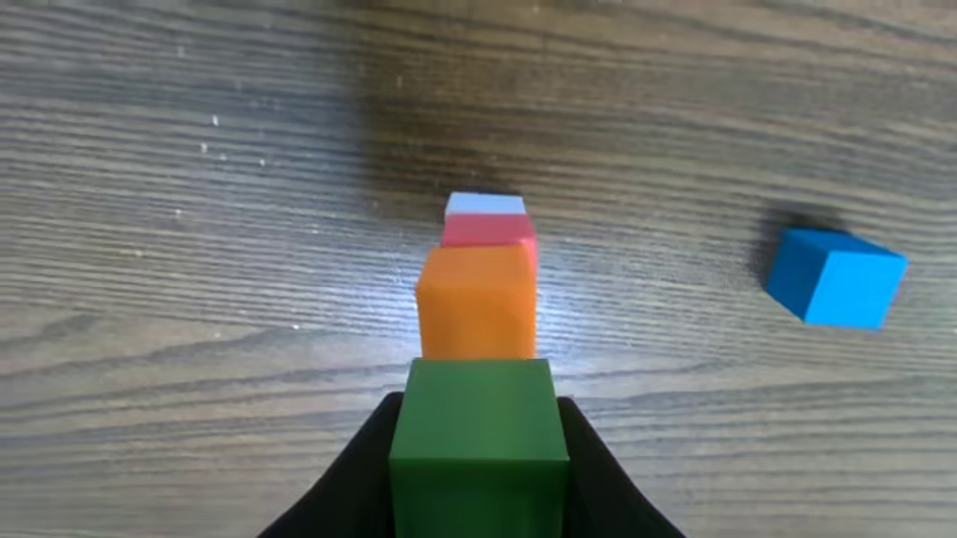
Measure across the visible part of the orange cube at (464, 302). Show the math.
Physical span ≈ 2.6 cm
Opposite edges: (418, 304), (534, 301)
Apparent span = √((534 - 418)² + (304 - 301)²) = 116 px
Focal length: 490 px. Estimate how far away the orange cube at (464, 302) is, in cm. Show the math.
Depth = focal length × physical span / apparent span = 490 × 2.6 / 116 = 11.0 cm
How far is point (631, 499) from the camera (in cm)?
6.6
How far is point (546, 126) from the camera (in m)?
0.17
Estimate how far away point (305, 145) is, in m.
0.17
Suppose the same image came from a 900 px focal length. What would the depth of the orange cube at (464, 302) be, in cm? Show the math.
Depth = focal length × physical span / apparent span = 900 × 2.6 / 116 = 20.2 cm
